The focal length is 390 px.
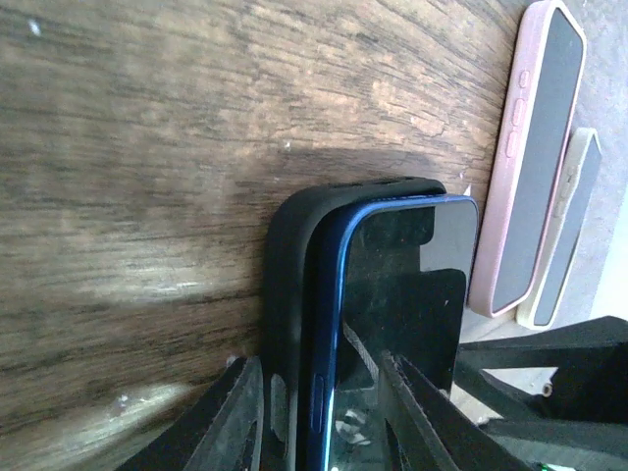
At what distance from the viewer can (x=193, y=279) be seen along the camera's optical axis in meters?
0.080

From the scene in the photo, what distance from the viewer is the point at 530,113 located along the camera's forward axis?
171 millimetres

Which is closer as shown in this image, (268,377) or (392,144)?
(268,377)

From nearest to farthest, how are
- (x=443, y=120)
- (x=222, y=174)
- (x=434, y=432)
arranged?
(x=434, y=432) < (x=222, y=174) < (x=443, y=120)

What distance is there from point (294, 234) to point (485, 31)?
12.6 centimetres

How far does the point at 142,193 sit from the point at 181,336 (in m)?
0.031

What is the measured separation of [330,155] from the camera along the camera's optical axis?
10.2 cm

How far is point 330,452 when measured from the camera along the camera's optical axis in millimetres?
94

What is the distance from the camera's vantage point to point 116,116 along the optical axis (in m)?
0.063

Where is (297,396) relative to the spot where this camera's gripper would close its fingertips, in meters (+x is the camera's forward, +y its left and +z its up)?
(-0.006, 0.005, -0.002)

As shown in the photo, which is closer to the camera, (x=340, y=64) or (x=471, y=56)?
(x=340, y=64)

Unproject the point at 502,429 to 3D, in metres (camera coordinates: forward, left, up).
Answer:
(0.120, -0.058, -0.060)

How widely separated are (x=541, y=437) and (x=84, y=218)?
0.136 metres

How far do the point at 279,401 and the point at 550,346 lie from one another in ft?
0.407

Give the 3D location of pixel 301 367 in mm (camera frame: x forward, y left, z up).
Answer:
(88, 4, -29)

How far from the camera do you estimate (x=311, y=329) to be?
0.088m

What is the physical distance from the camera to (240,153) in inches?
3.21

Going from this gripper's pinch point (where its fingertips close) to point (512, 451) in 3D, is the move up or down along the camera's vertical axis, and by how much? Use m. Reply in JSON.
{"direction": "down", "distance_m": 0.033}

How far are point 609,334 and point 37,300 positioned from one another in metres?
0.196

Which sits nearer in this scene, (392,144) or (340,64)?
(340,64)

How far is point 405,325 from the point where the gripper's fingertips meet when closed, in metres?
0.030

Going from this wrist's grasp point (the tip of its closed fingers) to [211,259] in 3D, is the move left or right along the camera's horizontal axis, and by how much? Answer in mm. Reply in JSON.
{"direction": "left", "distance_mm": 23}

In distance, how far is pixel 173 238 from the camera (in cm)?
7.5

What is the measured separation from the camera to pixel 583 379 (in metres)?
0.163

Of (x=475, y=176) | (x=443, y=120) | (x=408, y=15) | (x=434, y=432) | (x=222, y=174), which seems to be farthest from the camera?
(x=475, y=176)

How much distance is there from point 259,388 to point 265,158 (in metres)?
0.054

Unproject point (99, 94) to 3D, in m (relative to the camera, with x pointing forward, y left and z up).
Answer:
(0.060, 0.035, 0.023)
